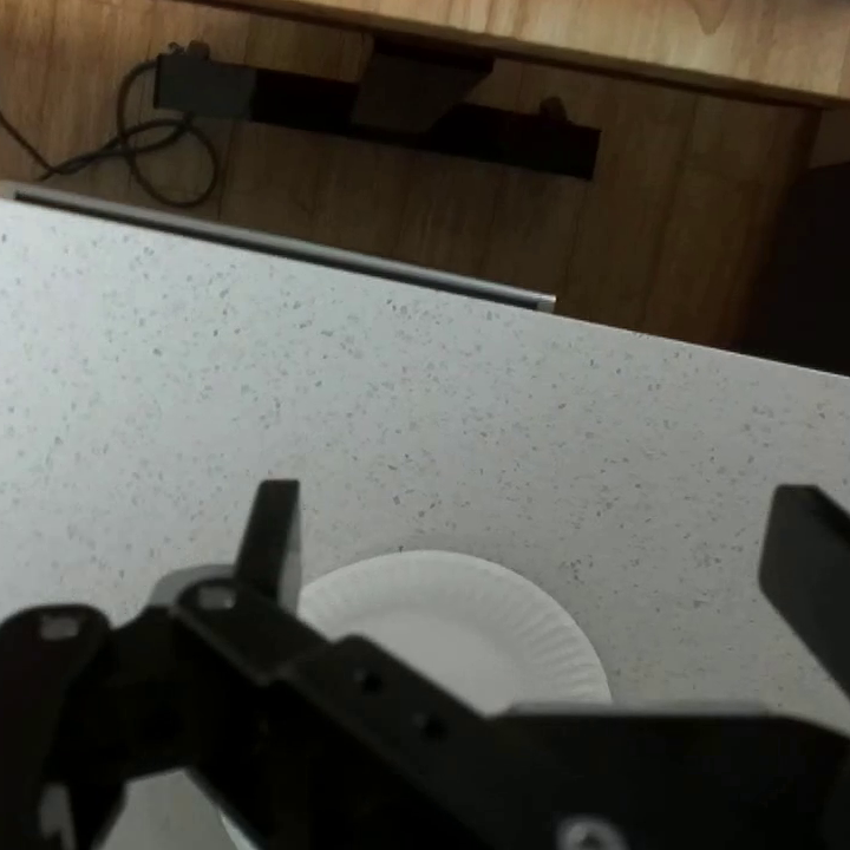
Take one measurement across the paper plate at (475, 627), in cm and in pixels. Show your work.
Real size ≈ 16.8 cm
Edge pixels: (343, 566), (610, 698)
Size in pixels = √((610 − 343)² + (698 − 566)²) = 298 px
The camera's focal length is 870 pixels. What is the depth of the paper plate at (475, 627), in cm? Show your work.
Depth = focal length × real size ÷ size in pixels = 870 × 16.8 ÷ 298 = 49.0 cm
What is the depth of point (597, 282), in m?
1.419
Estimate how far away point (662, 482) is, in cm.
48.0
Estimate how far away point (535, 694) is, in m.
0.489
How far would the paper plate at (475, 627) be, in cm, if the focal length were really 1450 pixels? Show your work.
Depth = focal length × real size ÷ size in pixels = 1450 × 16.8 ÷ 298 = 81.7 cm
